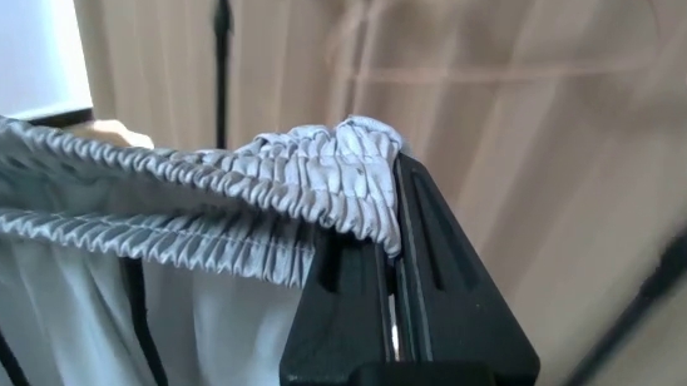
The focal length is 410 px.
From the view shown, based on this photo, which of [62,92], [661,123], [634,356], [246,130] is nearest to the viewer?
[661,123]

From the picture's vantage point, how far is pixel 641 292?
0.694 meters

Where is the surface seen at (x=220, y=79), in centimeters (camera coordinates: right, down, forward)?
(-29.9, -27.6, 98.5)

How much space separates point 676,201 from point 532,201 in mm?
206

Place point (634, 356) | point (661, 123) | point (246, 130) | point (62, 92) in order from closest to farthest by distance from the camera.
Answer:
point (661, 123) → point (634, 356) → point (246, 130) → point (62, 92)

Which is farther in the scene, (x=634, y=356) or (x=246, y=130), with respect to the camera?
(x=246, y=130)

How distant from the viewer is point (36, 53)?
57.18 inches

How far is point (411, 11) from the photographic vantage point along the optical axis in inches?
26.41

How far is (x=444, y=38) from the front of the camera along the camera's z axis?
2.177ft

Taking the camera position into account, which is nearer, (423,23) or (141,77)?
(423,23)

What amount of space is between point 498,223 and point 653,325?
322mm

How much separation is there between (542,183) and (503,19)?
0.930ft

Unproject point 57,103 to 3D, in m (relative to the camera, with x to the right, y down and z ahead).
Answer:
(-1.112, -0.349, 1.578)

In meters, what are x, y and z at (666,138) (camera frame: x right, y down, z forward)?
(0.463, -0.078, 0.562)

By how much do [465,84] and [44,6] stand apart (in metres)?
1.434

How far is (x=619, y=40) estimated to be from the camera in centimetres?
53.8

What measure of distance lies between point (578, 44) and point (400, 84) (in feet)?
0.970

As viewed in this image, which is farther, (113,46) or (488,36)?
(113,46)

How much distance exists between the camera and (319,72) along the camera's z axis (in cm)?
83.4

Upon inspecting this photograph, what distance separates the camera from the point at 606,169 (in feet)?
2.052

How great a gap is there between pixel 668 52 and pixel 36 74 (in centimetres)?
187.4

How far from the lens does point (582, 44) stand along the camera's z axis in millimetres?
564

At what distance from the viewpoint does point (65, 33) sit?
136.5cm
